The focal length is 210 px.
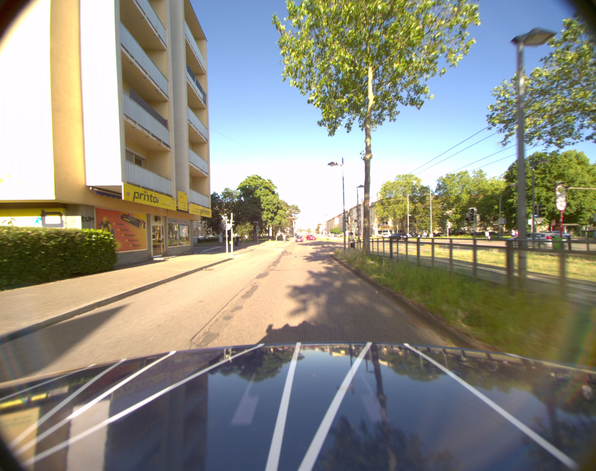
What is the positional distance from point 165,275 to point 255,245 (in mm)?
23705

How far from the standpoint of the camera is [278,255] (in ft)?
57.2

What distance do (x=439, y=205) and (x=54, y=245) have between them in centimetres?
6323

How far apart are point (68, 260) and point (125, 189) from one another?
3.44 meters

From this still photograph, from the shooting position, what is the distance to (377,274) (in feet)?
23.0

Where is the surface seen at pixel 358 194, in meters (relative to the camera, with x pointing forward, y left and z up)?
(13.68, -3.89, 2.81)

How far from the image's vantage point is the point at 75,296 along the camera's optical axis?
5736mm

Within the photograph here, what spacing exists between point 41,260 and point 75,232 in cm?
183

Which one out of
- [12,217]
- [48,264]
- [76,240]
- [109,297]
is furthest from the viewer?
[12,217]

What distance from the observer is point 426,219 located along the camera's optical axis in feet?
181

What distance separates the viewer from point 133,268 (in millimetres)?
10645

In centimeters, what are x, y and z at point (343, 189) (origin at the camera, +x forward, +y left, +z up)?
(1358, -288, 311)

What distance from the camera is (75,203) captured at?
8434mm

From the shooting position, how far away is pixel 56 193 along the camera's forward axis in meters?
7.77

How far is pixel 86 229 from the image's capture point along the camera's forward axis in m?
9.11

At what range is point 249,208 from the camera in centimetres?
3970

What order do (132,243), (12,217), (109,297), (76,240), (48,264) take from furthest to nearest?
(132,243) → (12,217) → (76,240) → (48,264) → (109,297)

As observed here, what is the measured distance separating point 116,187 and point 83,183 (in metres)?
1.32

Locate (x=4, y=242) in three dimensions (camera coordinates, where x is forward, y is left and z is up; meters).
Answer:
(5.75, 8.11, -0.14)

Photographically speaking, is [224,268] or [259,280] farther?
[224,268]

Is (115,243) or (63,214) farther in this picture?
(115,243)

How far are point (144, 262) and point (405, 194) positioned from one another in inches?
2796

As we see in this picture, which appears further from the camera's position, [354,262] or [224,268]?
[224,268]
